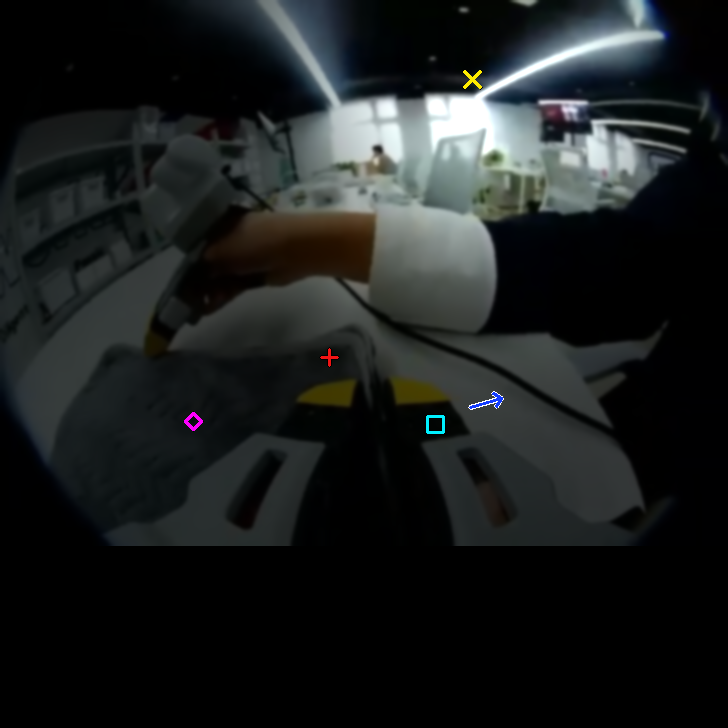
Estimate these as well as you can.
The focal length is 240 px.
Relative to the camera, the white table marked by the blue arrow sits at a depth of 11 centimeters.
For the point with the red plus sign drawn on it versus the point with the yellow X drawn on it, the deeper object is the point with the yellow X drawn on it.
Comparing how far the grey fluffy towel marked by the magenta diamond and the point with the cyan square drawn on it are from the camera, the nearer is the point with the cyan square drawn on it.
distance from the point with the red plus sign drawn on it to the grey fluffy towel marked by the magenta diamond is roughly 12 centimeters
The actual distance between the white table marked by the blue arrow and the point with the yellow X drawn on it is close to 562 centimeters.
